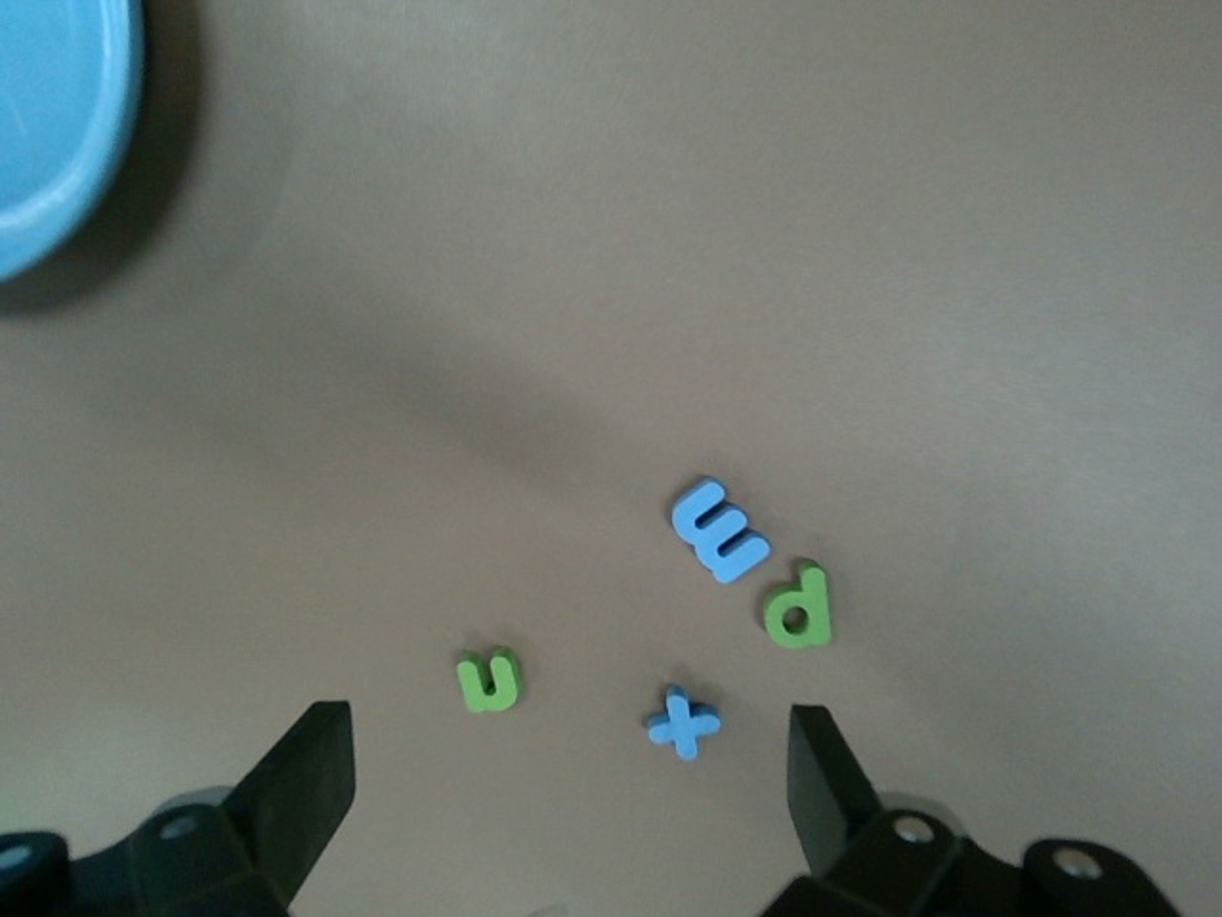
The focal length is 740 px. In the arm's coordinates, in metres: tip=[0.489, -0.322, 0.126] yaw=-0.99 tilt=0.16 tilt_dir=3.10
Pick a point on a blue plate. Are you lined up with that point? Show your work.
Blue plate: at (69, 52)
Going straight down, the gripper lands at: (622, 552)
Offset right in the image ≈ -0.193 m
Offset up in the image ≈ 0.185 m
Image right, in the arm's axes = (cos(yaw), sin(yaw)) = (cos(-0.99), sin(-0.99)) = (0.549, -0.836)
Image up, in the arm's axes = (-sin(yaw), cos(yaw)) = (0.836, 0.549)
Move = offset right × image right + offset up × image up = -0.193 × (0.549, -0.836) + 0.185 × (0.836, 0.549) = (0.049, 0.263) m
Target = tip + move = (0.489, -0.322) + (0.049, 0.263) = (0.538, -0.059) m
Distance to move = √(0.049² + 0.263²) = 0.268 m
Lined up (within 0.02 m)? 0.268 ≥ 0.02, so no
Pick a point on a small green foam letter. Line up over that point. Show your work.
Small green foam letter: at (489, 682)
Going straight down, the gripper lands at: (622, 552)
Offset right in the image ≈ -0.056 m
Offset up in the image ≈ -0.059 m
Image right, in the arm's axes = (cos(yaw), sin(yaw)) = (cos(-0.99), sin(-0.99)) = (0.549, -0.836)
Image up, in the arm's axes = (-sin(yaw), cos(yaw)) = (0.836, 0.549)
Move = offset right × image right + offset up × image up = -0.056 × (0.549, -0.836) + (-0.059) × (0.836, 0.549) = (-0.080, 0.014) m
Target = tip + move = (0.489, -0.322) + (-0.080, 0.014) = (0.409, -0.308) m
Distance to move = √((-0.080)² + 0.014²) = 0.081 m
Lined up already (within 0.02 m)? 0.081 ≥ 0.02, so no
